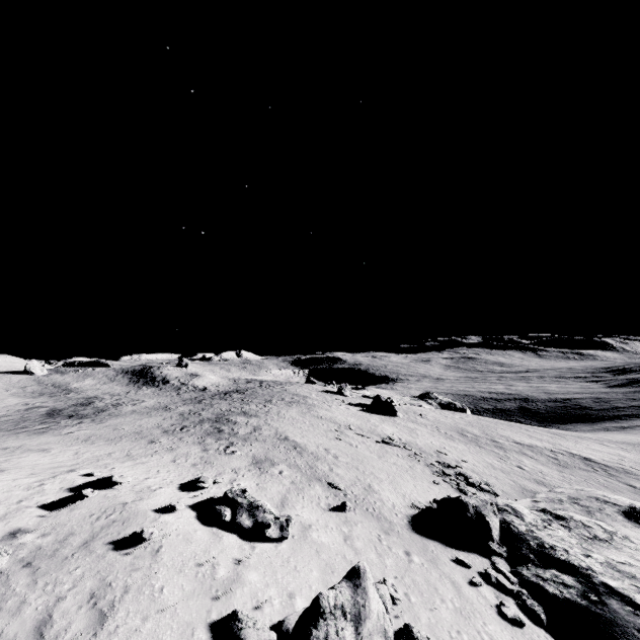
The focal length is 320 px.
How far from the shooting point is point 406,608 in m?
11.2

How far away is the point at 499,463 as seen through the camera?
113 feet

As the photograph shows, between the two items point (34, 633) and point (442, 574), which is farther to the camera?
point (442, 574)

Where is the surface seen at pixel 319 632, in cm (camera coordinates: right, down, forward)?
(-1, 660, 676)

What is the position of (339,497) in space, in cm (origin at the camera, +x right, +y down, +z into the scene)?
(111, 1011, 1814)

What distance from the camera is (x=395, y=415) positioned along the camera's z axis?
1971 inches

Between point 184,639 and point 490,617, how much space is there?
11224 mm

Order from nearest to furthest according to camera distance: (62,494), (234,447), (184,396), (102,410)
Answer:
(62,494) < (234,447) < (102,410) < (184,396)

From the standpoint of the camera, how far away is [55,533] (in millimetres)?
10078

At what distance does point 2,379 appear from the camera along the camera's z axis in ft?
203

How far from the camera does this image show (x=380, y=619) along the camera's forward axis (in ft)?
25.9

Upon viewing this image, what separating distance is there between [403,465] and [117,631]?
24239 millimetres

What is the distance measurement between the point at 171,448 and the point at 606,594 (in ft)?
79.0

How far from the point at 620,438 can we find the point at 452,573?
66.7 metres

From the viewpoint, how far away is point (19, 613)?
7348mm

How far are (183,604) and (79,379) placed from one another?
249ft

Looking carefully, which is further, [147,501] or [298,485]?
[298,485]

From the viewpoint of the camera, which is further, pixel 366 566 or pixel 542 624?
pixel 542 624

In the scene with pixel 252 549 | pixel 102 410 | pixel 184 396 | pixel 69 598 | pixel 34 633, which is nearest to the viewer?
pixel 34 633

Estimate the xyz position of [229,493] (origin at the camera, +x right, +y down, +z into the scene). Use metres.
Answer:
(-3.71, 7.20, 13.22)

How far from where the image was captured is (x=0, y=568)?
8.29 metres

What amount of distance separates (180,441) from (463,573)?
19.9 m

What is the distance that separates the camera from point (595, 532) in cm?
2043
